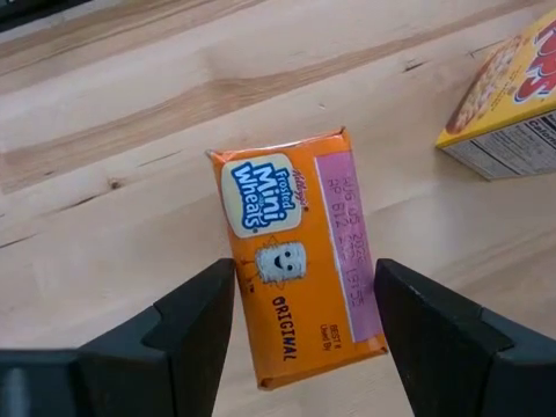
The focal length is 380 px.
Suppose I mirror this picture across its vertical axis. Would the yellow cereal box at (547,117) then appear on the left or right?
left
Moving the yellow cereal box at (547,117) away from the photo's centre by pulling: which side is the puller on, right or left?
right
